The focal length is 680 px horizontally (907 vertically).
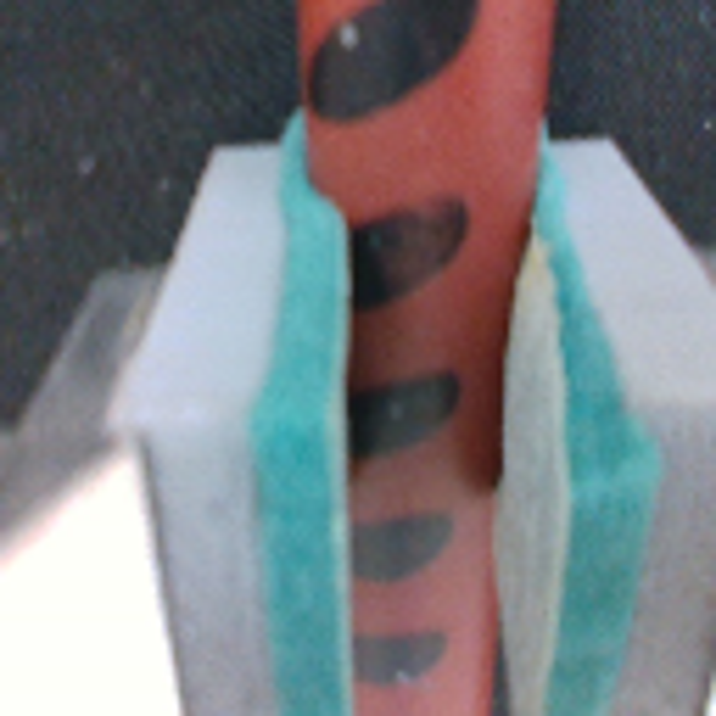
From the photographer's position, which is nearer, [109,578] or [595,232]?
[595,232]

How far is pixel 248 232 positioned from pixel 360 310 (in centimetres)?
1.4

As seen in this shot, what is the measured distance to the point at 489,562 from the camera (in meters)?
0.089

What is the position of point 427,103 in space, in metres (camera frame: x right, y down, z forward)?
(0.007, -0.019, 0.065)

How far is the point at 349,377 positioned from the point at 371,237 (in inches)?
0.49

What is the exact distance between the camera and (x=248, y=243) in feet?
0.220

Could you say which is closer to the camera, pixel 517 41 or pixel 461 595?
pixel 517 41

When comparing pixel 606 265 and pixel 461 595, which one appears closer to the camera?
pixel 606 265

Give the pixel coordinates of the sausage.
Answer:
(422, 310)

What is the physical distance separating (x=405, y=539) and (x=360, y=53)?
43mm

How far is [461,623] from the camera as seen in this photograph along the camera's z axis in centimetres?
9.2

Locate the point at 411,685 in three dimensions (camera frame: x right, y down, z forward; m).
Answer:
(0.008, 0.034, 0.097)

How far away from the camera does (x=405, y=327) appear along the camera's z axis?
0.077m

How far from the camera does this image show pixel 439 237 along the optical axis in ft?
0.249

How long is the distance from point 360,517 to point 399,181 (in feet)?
0.102

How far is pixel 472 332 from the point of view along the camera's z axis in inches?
3.23

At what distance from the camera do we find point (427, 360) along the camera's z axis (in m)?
0.082

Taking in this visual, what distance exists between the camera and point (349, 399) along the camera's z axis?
7.7 cm
